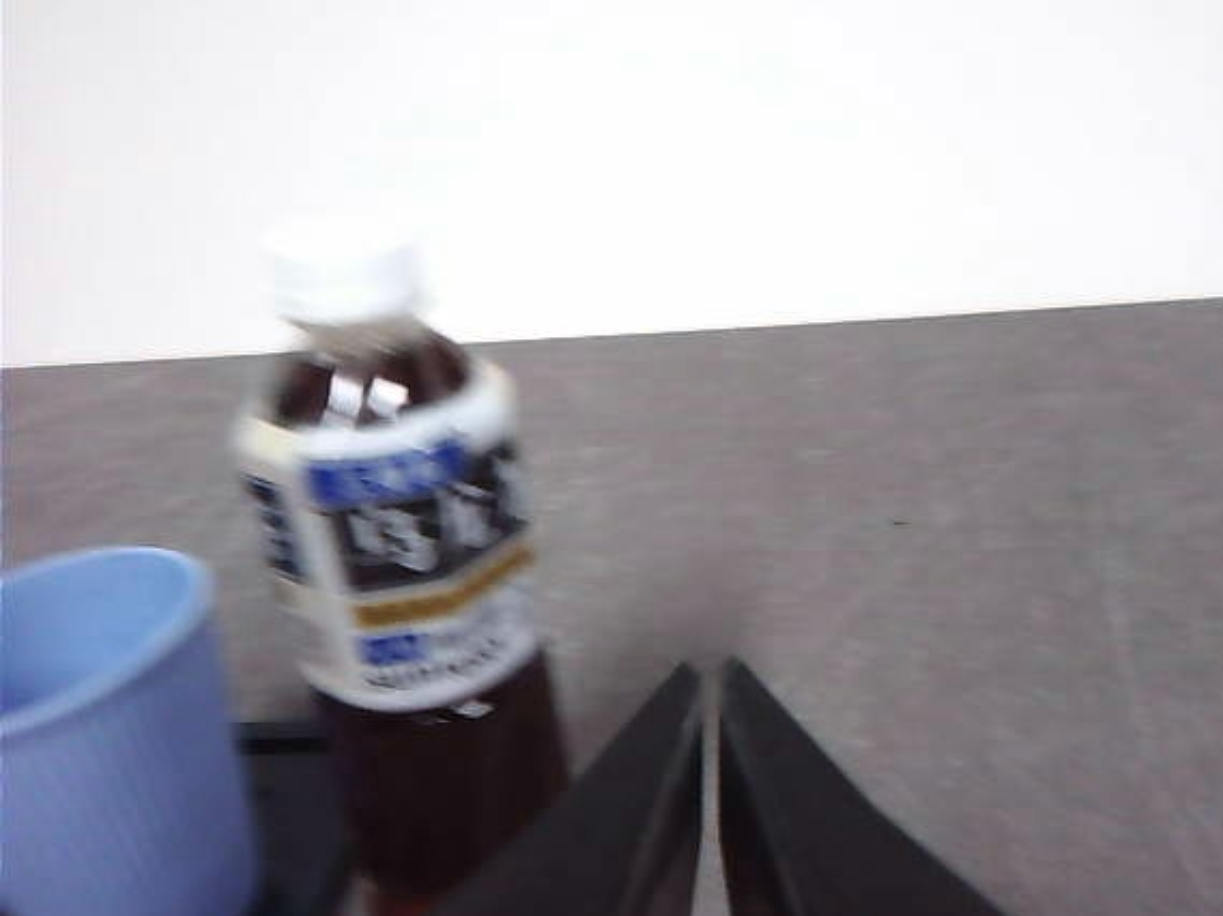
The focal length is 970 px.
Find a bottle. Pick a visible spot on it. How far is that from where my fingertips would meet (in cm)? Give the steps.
Where the fingertips would meet: at (712, 694), depth ≈ 12.3 cm
Bottle: at (379, 463), depth ≈ 20.8 cm
Ahead = object depth − fingertip depth = 20.8 − 12.3 = 8.5 cm
Right of the fingertips ≈ -7.1 cm
Down from the fingertips ≈ -2.9 cm
Total distance = √(ahead² + right² + down²) = √(8.5² + (-7.1)² + (-2.9)²) = 11.4 cm
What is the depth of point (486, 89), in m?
0.652
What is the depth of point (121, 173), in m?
0.673
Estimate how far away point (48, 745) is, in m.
0.226
